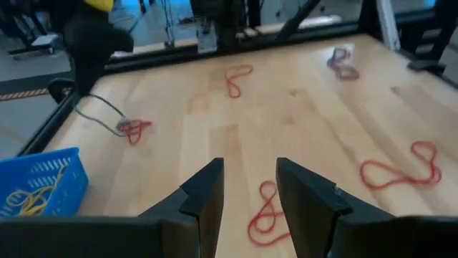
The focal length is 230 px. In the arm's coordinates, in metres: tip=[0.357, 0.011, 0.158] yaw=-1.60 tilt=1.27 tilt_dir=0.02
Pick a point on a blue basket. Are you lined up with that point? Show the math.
Blue basket: pixel (29, 172)
Where the gripper would land if lowered straight down: below the picture
Error right in the picture ≈ -0.307 m
Error up in the picture ≈ 0.138 m
Picture right, in the arm's axes = (cos(yaw), sin(yaw)) = (cos(-1.60), sin(-1.60)) = (-0.029, -1.000)
Picture up, in the arm's axes = (-sin(yaw), cos(yaw)) = (1.000, -0.029)
Move = error right * picture right + error up * picture up = -0.307 * (-0.029, -1.000) + 0.138 * (1.000, -0.029) = (0.147, 0.303) m
New position = tip + move = (0.357, 0.011) + (0.147, 0.303) = (0.504, 0.314) m
Length of the move = sqrt(0.147^2 + 0.303^2) = 0.337 m
Lined up (within 0.02 m)? 0.337 >= 0.02, so no
